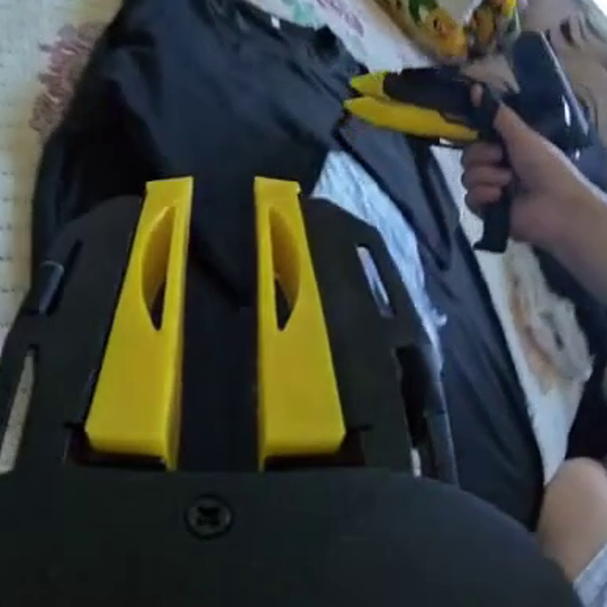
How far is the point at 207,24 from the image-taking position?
11.93 inches

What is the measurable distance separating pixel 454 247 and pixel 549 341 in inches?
12.11

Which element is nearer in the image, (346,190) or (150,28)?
(150,28)

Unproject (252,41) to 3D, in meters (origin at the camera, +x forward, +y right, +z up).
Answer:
(0.355, -0.042, 0.241)

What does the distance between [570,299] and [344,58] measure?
520 mm

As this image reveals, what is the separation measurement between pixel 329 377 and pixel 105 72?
221 mm

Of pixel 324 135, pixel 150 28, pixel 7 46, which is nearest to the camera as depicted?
pixel 7 46

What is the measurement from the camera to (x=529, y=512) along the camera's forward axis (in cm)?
47.7

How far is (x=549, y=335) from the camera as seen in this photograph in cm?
69.0

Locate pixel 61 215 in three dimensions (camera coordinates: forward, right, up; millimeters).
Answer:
(181, -112, 37)

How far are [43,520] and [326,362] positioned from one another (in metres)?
0.05

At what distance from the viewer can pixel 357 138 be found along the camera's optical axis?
42.6 centimetres

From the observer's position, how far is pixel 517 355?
1.958ft

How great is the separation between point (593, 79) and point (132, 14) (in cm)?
125.2

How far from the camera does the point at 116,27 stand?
0.747 feet

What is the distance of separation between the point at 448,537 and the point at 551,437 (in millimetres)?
677

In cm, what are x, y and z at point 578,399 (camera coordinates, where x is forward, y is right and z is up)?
(84.8, 57.0, -23.1)

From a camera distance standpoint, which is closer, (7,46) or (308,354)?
(308,354)

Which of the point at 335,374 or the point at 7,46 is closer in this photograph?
the point at 335,374

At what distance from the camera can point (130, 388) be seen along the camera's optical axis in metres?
0.07

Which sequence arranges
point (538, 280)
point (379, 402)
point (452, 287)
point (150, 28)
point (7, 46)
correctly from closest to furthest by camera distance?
1. point (379, 402)
2. point (7, 46)
3. point (150, 28)
4. point (452, 287)
5. point (538, 280)

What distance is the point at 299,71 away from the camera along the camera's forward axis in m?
0.40

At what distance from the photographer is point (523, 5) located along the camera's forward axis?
1123 mm
